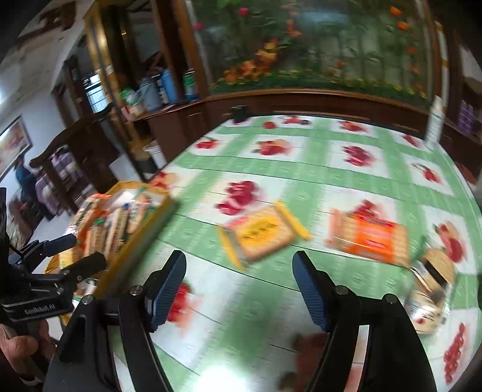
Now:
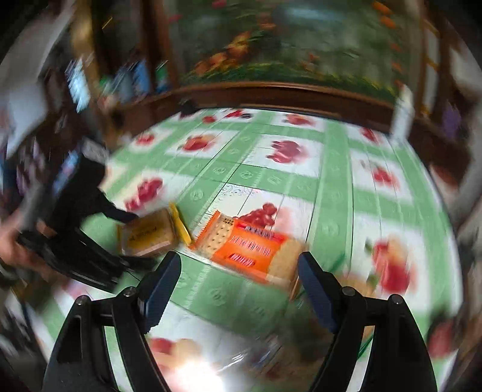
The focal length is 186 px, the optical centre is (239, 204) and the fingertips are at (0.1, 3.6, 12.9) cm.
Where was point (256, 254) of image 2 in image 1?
[382, 239]
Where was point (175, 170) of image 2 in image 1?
[264, 173]
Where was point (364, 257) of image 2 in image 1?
[435, 237]
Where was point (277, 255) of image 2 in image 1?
[394, 238]
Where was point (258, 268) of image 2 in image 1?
[387, 249]
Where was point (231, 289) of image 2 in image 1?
[365, 271]
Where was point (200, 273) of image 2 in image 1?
[335, 263]
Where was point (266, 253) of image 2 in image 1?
[388, 237]
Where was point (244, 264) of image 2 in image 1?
[379, 247]
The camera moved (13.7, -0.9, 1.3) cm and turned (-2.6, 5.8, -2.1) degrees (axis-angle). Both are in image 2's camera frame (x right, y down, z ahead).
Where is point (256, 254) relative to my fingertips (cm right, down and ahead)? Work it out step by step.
In image 1: (382, 239)
Lens distortion: too large to triangulate
Depth by eye ≈ 18.0 cm
Right of the camera ≈ 1.7 cm
Down from the camera ≈ 5.0 cm
From the fingertips = (right, down, depth) - fingertips = (1.7, 5.0, 18.0) - (0.1, 3.6, 12.9) = (1.6, 1.4, 5.1) cm
Would the fingertips close on that exact spot? no
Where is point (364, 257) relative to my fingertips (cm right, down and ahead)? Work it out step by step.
In image 1: (435, 237)
Lens distortion: too large to triangulate
Depth by eye ≈ 18.1 cm
Right of the camera ≈ 15.2 cm
Down from the camera ≈ 6.4 cm
From the fingertips = (right, down, depth) - fingertips = (15.2, 6.4, 18.1) - (0.1, 3.6, 12.9) = (15.1, 2.8, 5.2) cm
Would the fingertips close on that exact spot? no
